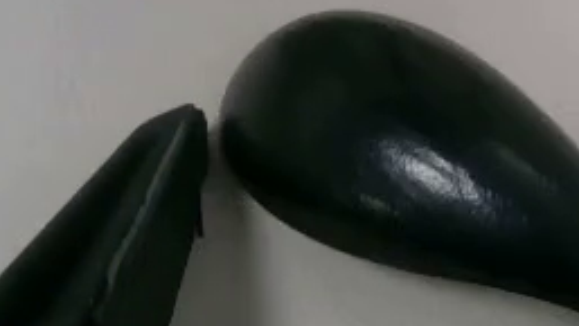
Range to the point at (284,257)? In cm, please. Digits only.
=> 12.9
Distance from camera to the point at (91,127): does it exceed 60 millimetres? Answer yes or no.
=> Yes.
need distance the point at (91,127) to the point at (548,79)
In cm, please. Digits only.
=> 8.4
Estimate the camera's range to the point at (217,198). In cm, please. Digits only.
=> 13.2
